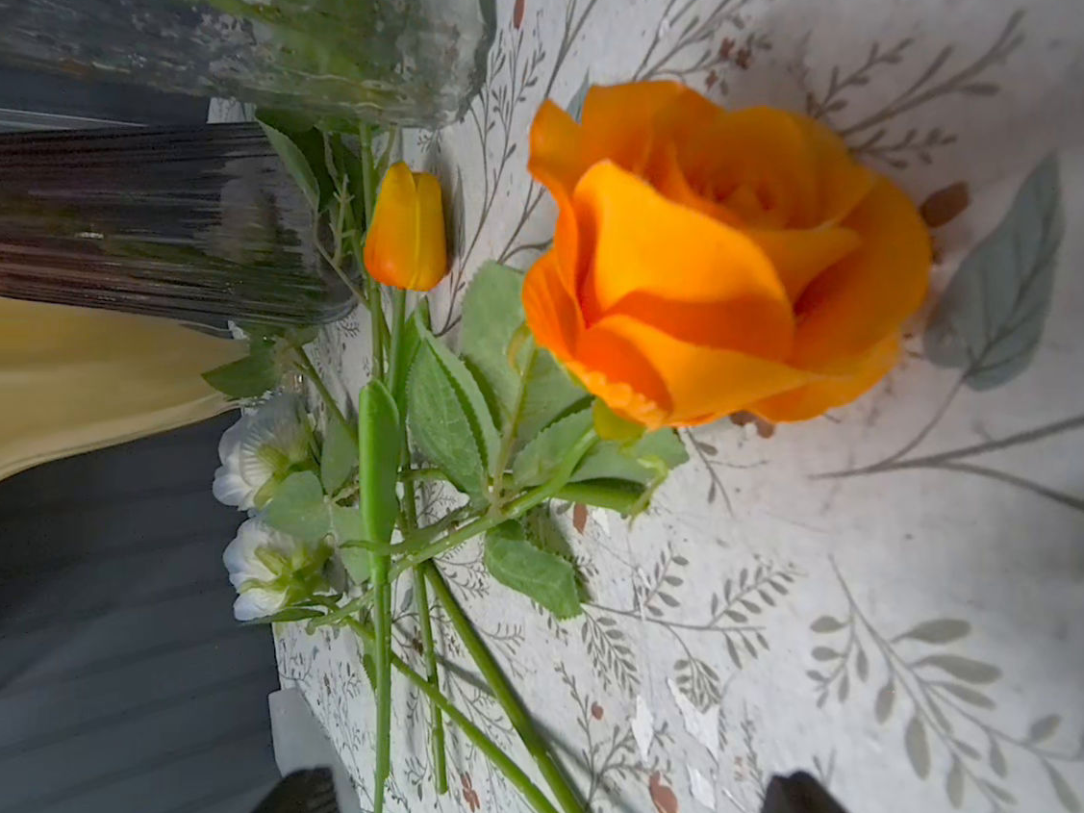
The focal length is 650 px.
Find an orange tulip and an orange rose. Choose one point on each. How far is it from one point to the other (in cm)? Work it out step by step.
Orange tulip: pixel (405, 244), depth ≈ 24.7 cm
Orange rose: pixel (726, 289), depth ≈ 9.5 cm
Gap in the image plane ≈ 9.5 cm
Depth gap = 24.7 - 9.5 = 15.2 cm
Total distance = √(gap in the image plane² + depth gap²) = √(9.5² + 15.2²) = 17.9 cm
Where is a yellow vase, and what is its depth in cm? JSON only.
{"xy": [20, 385], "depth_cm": 40.2}
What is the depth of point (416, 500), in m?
0.325
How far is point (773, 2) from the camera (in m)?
0.133
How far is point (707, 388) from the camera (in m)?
0.102
